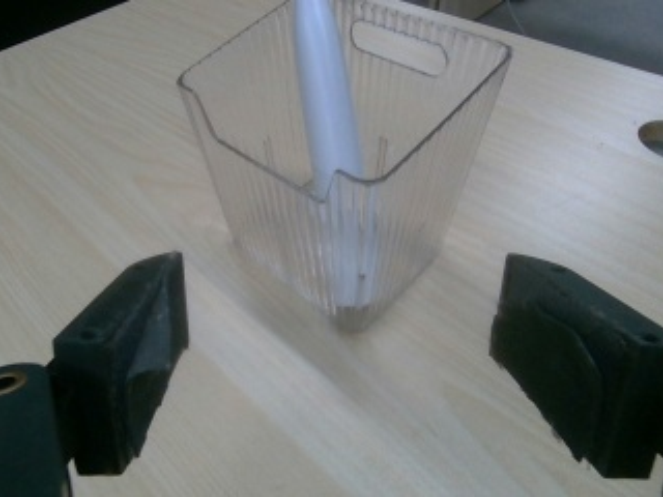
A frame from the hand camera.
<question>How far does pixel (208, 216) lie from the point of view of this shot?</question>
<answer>284 mm</answer>
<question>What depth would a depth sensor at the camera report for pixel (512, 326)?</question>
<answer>92 mm</answer>
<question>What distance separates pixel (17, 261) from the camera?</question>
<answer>260 mm</answer>
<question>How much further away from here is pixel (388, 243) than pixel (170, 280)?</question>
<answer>96 mm</answer>
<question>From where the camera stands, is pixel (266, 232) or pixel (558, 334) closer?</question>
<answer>pixel (558, 334)</answer>
